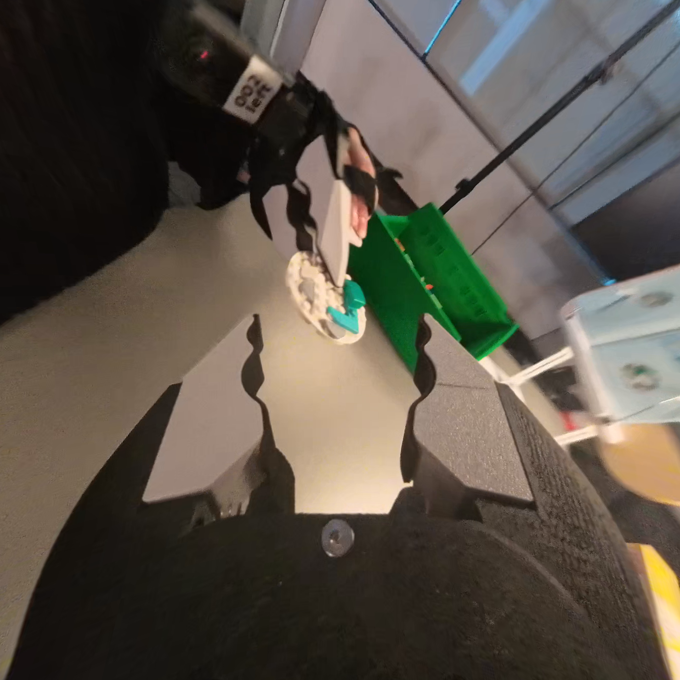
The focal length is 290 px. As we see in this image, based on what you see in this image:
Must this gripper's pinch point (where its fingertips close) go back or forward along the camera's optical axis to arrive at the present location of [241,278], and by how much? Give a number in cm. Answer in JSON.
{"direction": "forward", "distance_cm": 19.1}

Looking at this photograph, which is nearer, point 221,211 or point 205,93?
point 205,93

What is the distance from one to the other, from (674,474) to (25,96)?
0.577m

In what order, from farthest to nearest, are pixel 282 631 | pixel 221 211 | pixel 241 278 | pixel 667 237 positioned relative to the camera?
pixel 667 237, pixel 221 211, pixel 241 278, pixel 282 631

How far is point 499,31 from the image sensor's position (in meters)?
1.960

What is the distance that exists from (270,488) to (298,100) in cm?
31.0

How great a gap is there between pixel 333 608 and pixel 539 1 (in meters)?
3.093

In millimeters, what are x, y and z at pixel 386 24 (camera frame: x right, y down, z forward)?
(355, -2423, 2192)

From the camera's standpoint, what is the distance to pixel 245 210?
400 mm

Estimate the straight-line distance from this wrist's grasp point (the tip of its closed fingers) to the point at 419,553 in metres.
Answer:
0.117

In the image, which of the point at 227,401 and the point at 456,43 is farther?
the point at 456,43

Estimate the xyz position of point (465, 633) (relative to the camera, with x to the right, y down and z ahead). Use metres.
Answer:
(0.018, 0.041, 0.040)

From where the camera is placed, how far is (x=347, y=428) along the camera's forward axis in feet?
1.085

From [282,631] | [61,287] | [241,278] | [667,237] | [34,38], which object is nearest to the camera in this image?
[282,631]

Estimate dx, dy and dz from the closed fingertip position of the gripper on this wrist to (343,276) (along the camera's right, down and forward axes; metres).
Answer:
(0.002, -0.025, 0.020)

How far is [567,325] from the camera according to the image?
0.454 meters

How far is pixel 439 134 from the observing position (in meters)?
2.349

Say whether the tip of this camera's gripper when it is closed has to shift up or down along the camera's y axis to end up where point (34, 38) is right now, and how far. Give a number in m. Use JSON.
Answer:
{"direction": "up", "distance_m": 0.141}

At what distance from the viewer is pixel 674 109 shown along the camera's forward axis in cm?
173.4

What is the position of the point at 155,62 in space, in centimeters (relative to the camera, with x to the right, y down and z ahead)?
(-10.4, -15.7, 16.1)

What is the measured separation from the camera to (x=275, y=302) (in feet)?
1.167

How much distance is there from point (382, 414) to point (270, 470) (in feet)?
0.528

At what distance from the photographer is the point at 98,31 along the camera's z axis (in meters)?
0.167

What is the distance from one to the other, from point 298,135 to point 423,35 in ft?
9.830

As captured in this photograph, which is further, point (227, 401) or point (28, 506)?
point (28, 506)

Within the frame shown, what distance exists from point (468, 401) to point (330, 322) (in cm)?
8.9

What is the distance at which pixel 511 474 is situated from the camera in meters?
0.064
